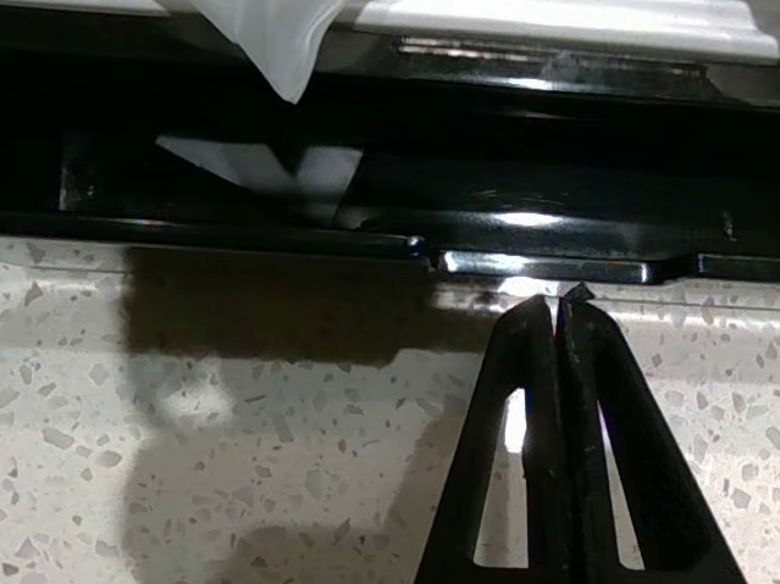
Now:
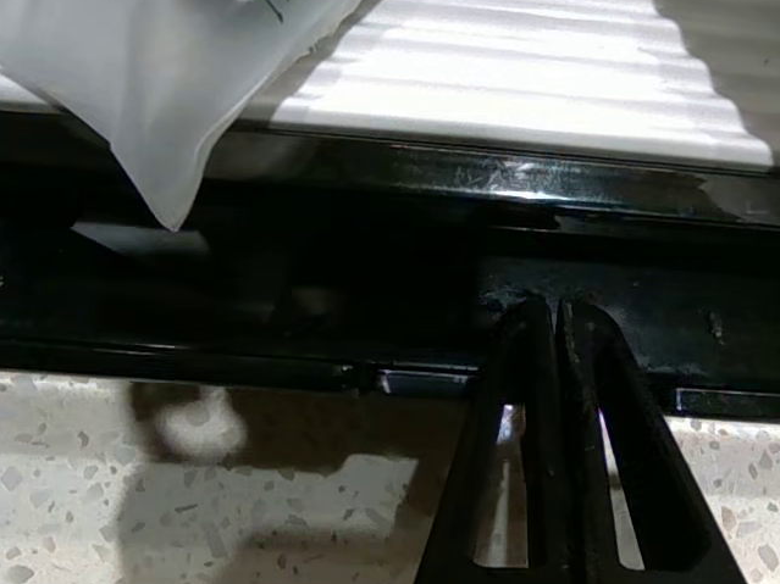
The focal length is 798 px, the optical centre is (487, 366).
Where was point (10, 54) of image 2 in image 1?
out of view
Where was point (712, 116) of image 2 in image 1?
[728, 15]
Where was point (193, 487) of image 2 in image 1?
[261, 379]
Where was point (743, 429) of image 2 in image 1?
[751, 323]
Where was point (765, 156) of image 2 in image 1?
[774, 50]
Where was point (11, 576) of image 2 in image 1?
[102, 460]
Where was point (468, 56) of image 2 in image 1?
out of view
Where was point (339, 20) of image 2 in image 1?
out of view
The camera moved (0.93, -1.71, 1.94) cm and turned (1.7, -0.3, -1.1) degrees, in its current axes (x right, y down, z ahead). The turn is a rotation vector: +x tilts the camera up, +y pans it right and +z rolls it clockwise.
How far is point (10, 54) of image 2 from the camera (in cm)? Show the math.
In image 1: out of view, so can't triangulate
Estimated depth ≈ 8.6 cm
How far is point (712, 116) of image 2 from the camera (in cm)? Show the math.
In image 1: (728, 15)
Lens distortion: small
With the camera's turn undone = (728, 15) rotated by (-1.7, 0.3, 1.1) degrees = (736, 47)
Disparity in y = 47 − 116 = -69 px
Pixels from centre = 47 − 366 = -319 px
Depth = (focal length × move down − pixels from centre × move ahead) / disparity = (798 × (-1.71) − (-319) × 1.94) / (-69) = (-1364.58 − (-618.86)) / (-69) = -745.72 / (-69) = 10.8 cm
